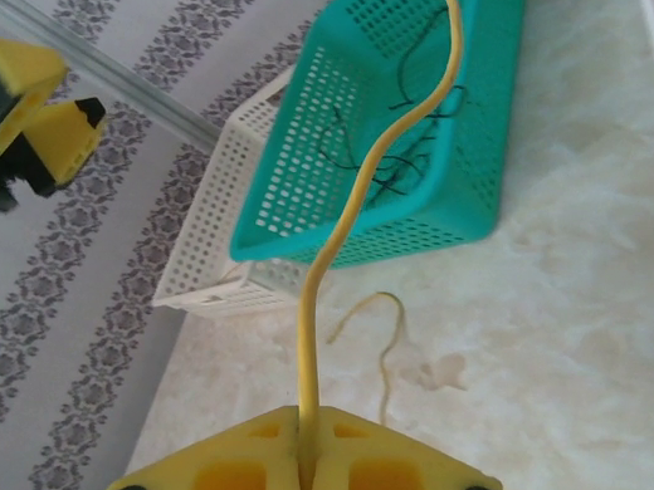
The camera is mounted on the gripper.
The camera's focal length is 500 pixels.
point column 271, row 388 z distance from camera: 51 cm
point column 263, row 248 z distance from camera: 42 cm
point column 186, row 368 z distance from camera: 68 cm
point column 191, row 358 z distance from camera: 68 cm
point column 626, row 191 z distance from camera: 31 cm
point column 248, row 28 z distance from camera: 68 cm
